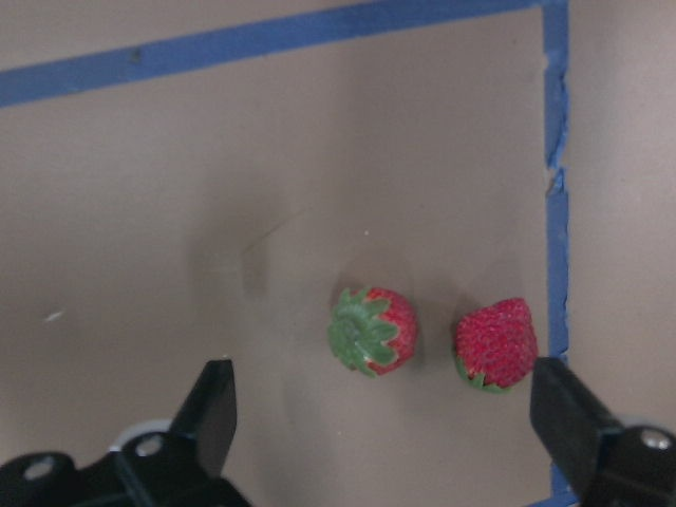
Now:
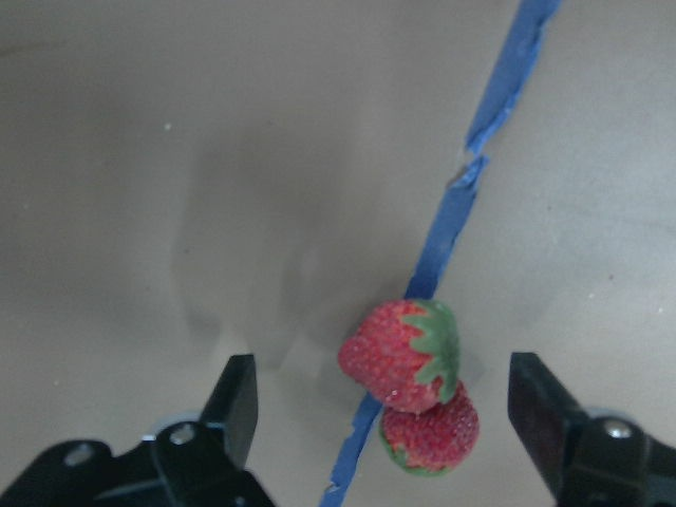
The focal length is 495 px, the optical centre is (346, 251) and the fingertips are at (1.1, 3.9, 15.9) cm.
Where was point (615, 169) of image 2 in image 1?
[656, 135]
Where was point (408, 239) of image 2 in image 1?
[534, 240]
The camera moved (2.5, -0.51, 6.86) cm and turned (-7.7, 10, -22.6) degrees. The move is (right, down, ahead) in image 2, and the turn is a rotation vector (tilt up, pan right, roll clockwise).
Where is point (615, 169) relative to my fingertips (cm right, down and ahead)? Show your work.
Same point in image 1: (656, 135)
Lens distortion: small, but the shift is too small to rely on once the turn is undone
Depth by eye ≈ 14.0 cm
Right of the camera = (x - centre x) * depth / focal length = (615 - 346) * 14.0 / 495 = 7.6 cm
Down from the camera = (y - centre y) * depth / focal length = (169 - 251) * 14.0 / 495 = -2.3 cm
Offset = (right, down, depth) - fingertips = (7.6, -2.3, 14.0) - (1.1, 3.9, 15.9) = (6.5, -6.2, -1.9) cm
Would closing now pinch that exact spot? no
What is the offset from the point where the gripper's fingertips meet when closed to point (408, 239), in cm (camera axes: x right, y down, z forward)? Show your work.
Same point in image 1: (534, 240)
Lens distortion: small
Without the rotation = (534, 240) rotated by (7.7, -10, 22.6) degrees = (446, 230)
Shift in x = 446 - 408 = 38 px
Pixels from centre = 446 - 346 = 100 px
Depth = (focal length * move right - pixels from centre * move ahead) / shift = (495 * 2.5 - 100 * 6.86) / 38 = (1237.5 - 686) / 38 = 551.5 / 38 = 14.5 cm
Right of the camera = (x - centre x) * depth / focal length = (408 - 346) * 14.5 / 495 = 1.8 cm
Down from the camera = (y - centre y) * depth / focal length = (239 - 251) * 14.5 / 495 = -0.4 cm
Offset = (right, down, depth) - fingertips = (1.8, -0.4, 14.5) - (1.1, 3.9, 15.9) = (0.7, -4.3, -1.4) cm
Would closing now pinch that exact spot? no
